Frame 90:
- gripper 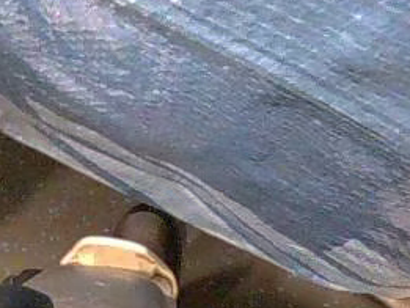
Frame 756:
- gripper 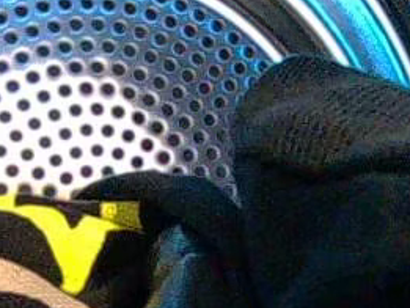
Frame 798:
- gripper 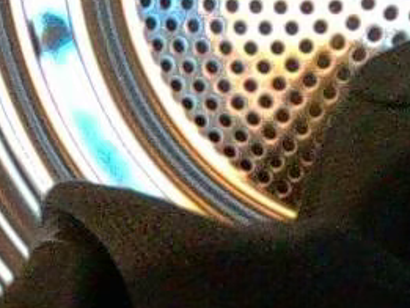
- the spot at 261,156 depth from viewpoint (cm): 41.6
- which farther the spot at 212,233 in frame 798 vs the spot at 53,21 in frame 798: spot at 53,21 in frame 798
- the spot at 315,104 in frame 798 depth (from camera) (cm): 40.2
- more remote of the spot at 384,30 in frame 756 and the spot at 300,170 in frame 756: spot at 384,30 in frame 756
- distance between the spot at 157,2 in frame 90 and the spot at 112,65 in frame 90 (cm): 4.3
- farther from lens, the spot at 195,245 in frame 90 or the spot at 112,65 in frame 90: spot at 195,245 in frame 90
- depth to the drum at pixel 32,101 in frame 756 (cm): 37.6
